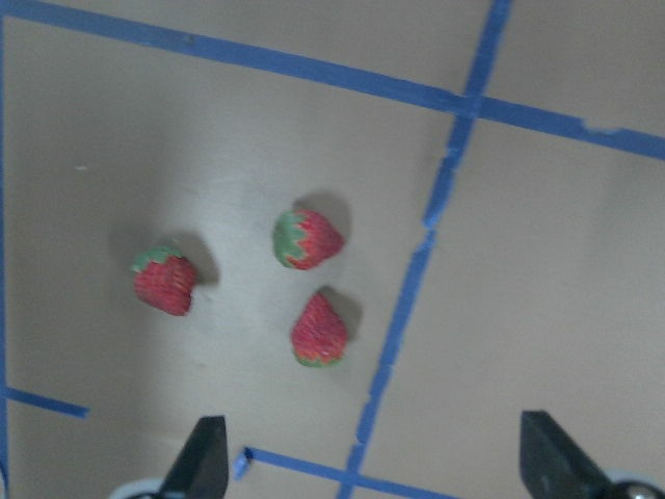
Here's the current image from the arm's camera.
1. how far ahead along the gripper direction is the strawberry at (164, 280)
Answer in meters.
0.088 meters ahead.
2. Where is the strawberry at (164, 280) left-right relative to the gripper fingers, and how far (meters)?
Should be 0.099 meters left.
